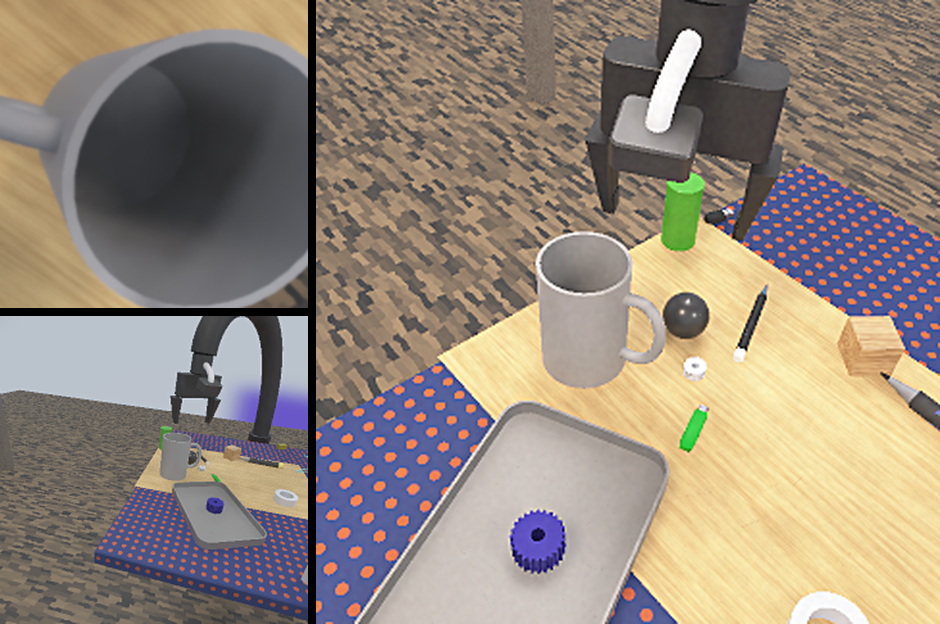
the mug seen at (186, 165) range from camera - 237 millimeters.
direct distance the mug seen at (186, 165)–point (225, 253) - 77 millimeters.
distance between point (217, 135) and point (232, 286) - 80 millimeters.
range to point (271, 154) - 173 millimeters.
